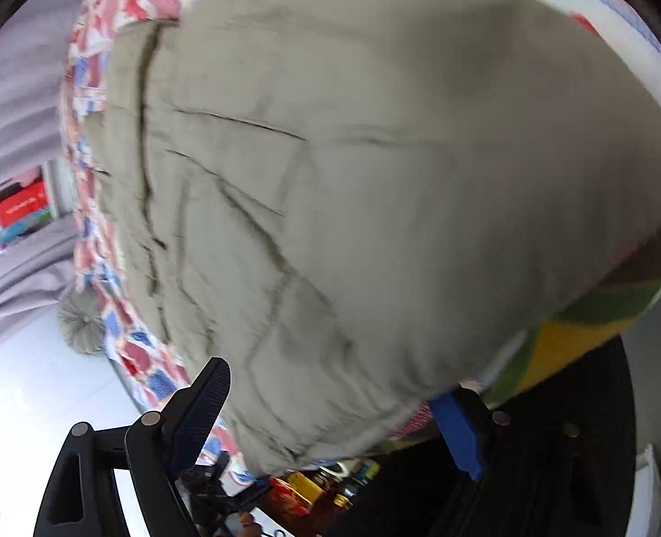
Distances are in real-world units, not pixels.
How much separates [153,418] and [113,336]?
1025 mm

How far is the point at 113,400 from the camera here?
0.867m

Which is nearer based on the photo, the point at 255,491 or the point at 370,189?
the point at 370,189

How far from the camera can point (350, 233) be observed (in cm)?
8.2

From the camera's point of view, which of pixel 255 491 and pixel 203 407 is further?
pixel 255 491

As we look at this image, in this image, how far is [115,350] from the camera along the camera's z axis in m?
0.885

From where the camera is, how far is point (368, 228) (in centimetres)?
7.6

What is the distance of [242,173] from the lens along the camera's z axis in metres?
0.114

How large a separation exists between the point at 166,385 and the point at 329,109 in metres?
0.947

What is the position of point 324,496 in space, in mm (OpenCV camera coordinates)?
(-21, 1059, 984)

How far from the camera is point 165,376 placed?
0.741m

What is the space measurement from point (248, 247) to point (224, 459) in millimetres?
291

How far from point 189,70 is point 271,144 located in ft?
0.319

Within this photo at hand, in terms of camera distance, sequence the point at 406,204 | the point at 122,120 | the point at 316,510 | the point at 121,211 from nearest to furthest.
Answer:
the point at 406,204
the point at 122,120
the point at 121,211
the point at 316,510

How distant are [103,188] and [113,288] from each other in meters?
0.598

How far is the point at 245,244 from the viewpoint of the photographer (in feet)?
0.422

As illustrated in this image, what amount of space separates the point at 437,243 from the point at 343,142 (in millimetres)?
37

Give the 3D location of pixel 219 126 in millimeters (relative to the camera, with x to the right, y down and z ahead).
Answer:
(-54, -72, 119)

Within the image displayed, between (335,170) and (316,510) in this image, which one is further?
(316,510)

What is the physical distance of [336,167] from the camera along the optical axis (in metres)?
0.077

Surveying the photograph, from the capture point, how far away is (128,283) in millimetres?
476

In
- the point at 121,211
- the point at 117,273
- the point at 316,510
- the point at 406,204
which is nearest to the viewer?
the point at 406,204

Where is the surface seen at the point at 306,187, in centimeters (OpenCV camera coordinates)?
(-0.8, -2.7, 8.9)
